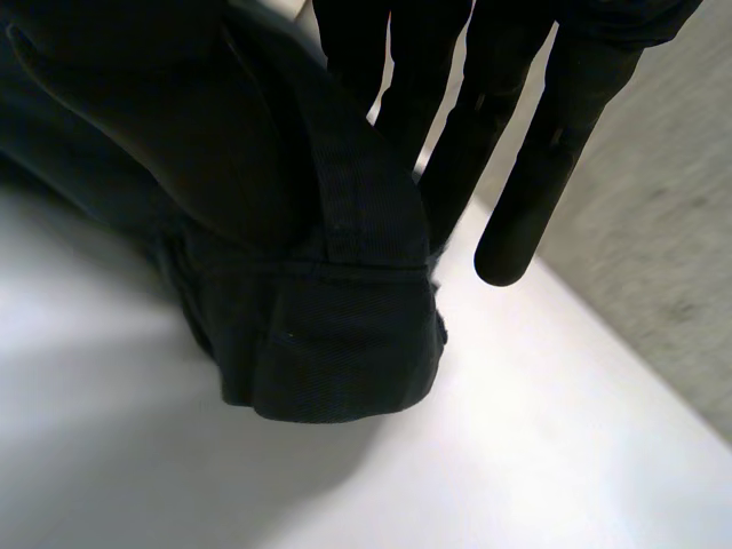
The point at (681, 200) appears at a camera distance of 49.3 centimeters.
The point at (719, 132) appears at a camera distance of 46.8 centimeters.
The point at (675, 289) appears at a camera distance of 49.9 centimeters.
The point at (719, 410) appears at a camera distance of 47.0 centimeters.
